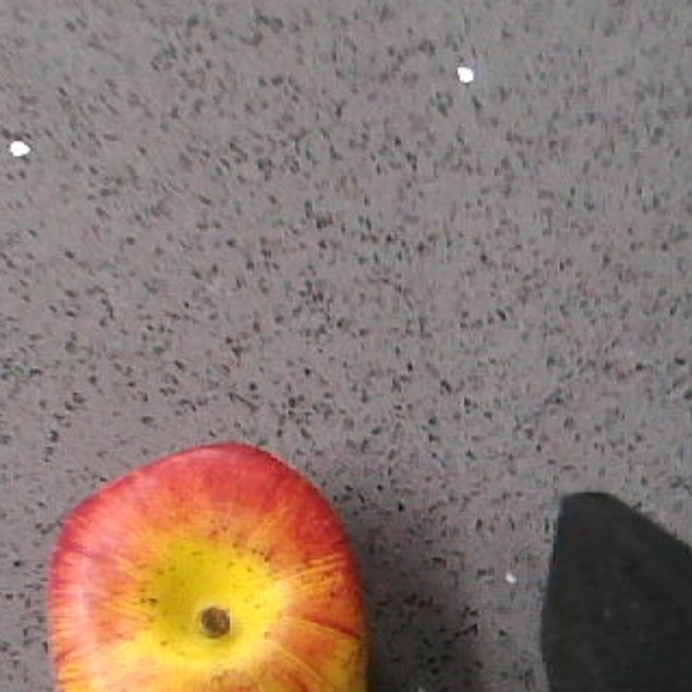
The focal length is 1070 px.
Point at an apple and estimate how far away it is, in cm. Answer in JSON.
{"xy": [207, 604], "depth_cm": 21.0}
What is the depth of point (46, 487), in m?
0.28
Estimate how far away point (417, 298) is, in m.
0.30
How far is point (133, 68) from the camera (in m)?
0.33
